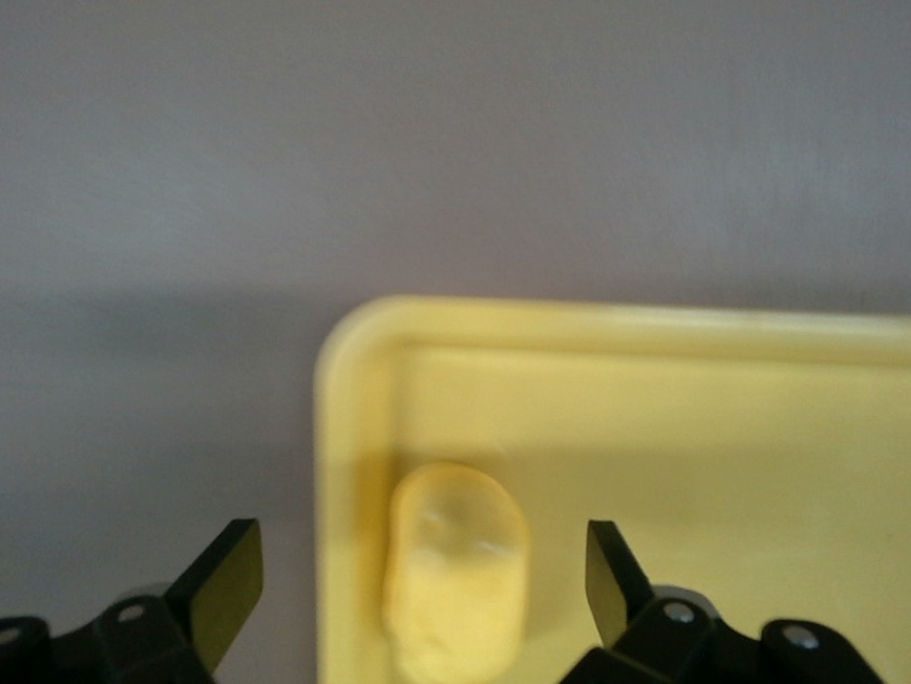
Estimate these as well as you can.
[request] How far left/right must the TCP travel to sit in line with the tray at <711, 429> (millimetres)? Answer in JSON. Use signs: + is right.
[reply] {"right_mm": 118}
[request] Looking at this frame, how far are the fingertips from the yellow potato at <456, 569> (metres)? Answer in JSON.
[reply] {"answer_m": 0.058}
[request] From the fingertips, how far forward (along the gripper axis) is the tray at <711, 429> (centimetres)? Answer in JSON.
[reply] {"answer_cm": 7.4}
